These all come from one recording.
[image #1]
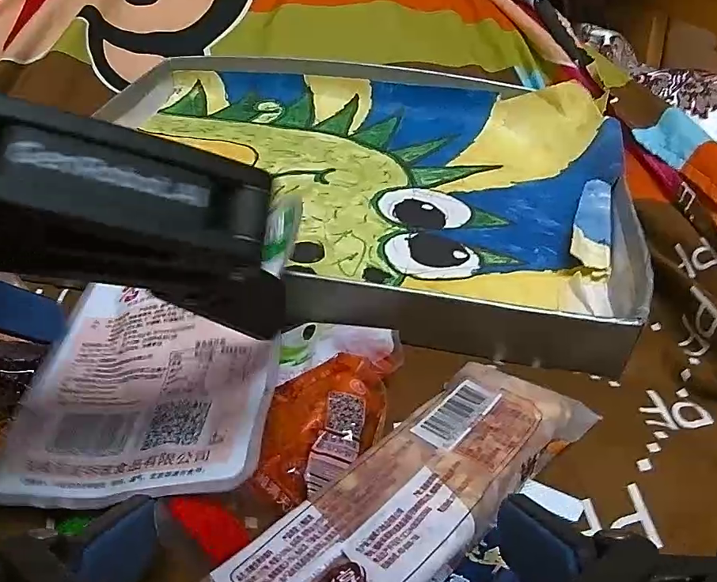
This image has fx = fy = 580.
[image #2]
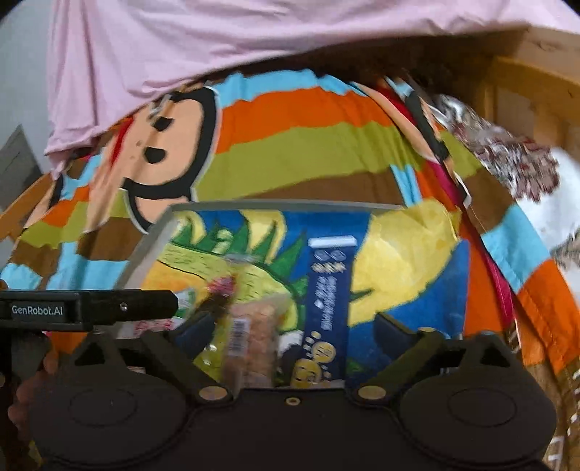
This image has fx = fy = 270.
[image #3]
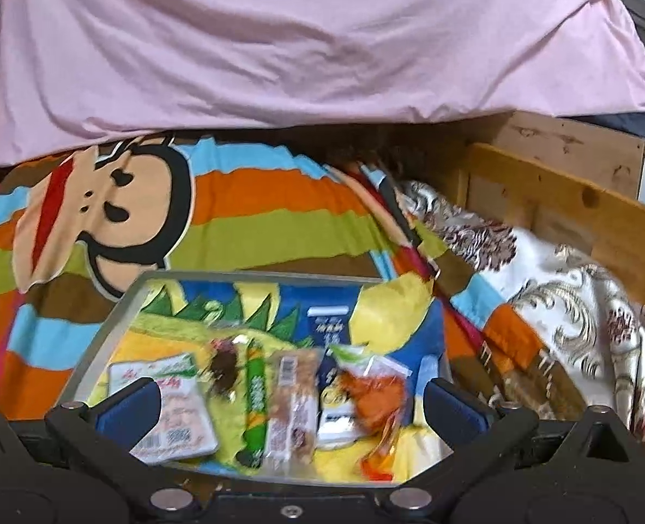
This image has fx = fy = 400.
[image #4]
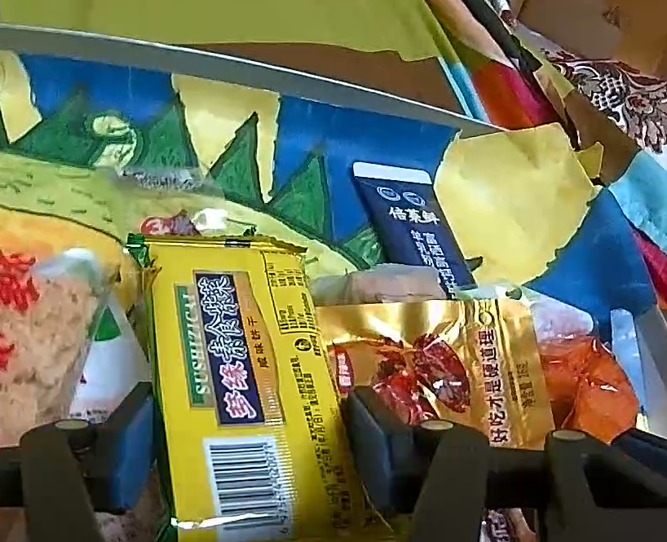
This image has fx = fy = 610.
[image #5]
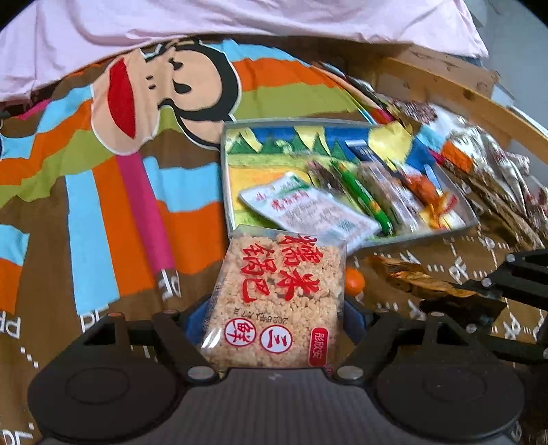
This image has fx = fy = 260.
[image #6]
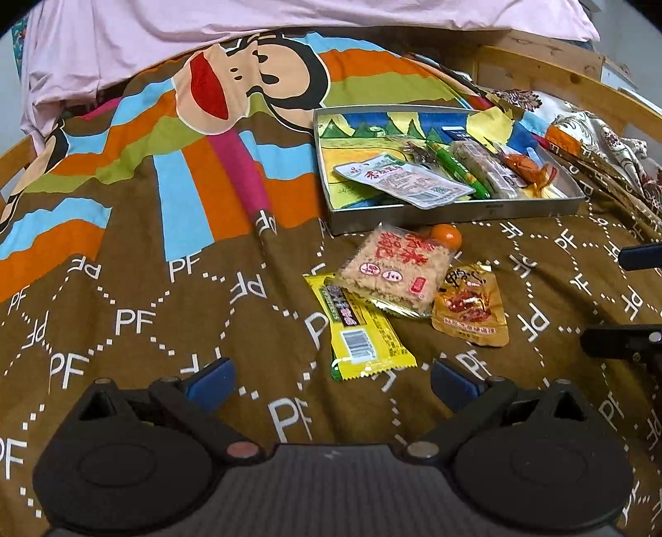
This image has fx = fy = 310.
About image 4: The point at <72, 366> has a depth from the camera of 0.16 meters.
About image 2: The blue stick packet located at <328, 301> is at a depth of 0.22 meters.
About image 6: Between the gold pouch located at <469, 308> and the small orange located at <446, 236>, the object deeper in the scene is the small orange.
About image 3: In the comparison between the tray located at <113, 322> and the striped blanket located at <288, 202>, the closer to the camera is the tray.
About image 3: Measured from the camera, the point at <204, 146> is 0.62 meters away.
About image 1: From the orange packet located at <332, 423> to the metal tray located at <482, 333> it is 0.08 meters.
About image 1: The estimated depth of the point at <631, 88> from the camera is 0.43 meters.
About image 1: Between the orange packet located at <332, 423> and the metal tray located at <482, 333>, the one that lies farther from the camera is the metal tray.
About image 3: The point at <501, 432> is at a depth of 0.08 meters.
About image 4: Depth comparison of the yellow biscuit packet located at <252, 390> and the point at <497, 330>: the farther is the point at <497, 330>.
